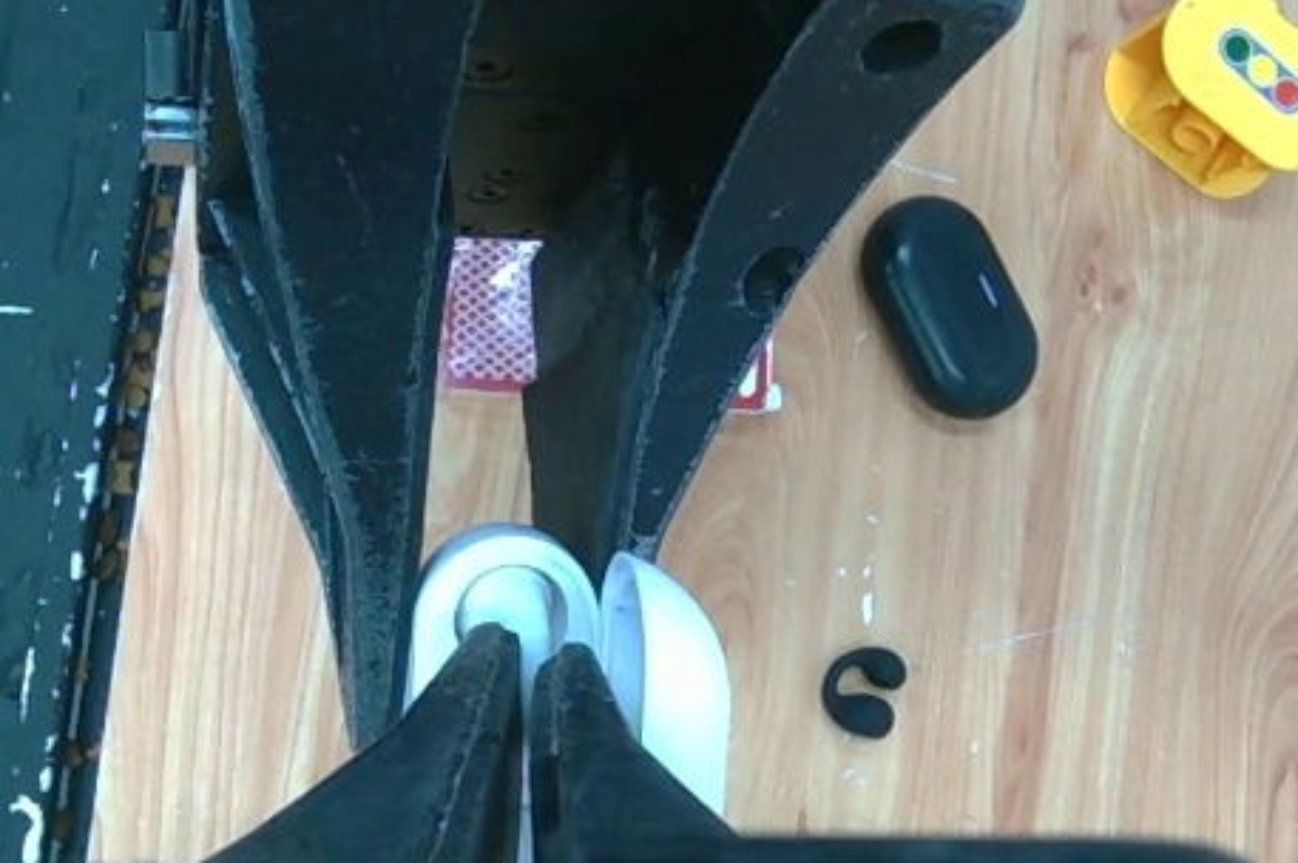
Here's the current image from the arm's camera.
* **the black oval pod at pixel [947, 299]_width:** 4 cm
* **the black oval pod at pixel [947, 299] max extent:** 7 cm
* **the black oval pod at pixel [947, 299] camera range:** 34 cm
